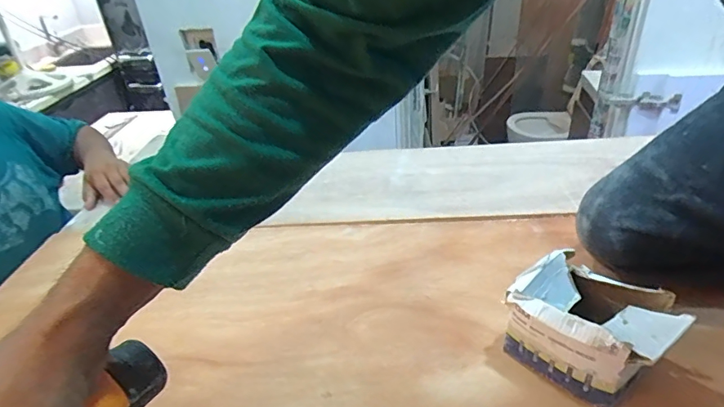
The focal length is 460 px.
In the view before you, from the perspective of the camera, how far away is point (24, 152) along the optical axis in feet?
3.107

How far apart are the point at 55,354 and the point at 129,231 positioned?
0.252ft

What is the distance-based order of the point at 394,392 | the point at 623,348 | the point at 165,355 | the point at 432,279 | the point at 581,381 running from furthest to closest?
the point at 432,279, the point at 165,355, the point at 394,392, the point at 581,381, the point at 623,348

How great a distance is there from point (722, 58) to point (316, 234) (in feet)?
4.773

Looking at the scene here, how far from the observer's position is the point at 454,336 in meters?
0.563

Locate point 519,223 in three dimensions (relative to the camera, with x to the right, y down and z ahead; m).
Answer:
(0.252, 0.032, 0.732)

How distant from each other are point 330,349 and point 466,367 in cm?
16.3

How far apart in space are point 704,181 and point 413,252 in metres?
0.371

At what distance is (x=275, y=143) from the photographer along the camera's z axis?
0.964 feet

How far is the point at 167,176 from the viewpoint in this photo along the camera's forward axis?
0.277 metres

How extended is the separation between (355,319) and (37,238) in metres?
0.735

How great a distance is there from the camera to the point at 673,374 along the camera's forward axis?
19.07 inches

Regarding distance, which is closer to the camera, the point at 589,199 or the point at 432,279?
the point at 589,199

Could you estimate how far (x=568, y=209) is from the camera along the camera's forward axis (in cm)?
73.8

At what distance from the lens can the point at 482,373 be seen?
0.512 metres

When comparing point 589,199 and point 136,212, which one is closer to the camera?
point 136,212

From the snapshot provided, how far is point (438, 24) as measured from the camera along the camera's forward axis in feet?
0.927

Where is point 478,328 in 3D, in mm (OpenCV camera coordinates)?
(146, 156, 570)

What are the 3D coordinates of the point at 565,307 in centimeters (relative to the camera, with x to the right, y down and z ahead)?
(22.4, 11.5, 50.2)

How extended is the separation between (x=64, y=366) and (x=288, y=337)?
34.4 centimetres

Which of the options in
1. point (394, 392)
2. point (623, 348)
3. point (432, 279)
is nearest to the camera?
point (623, 348)

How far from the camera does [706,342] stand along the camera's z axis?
0.517 metres
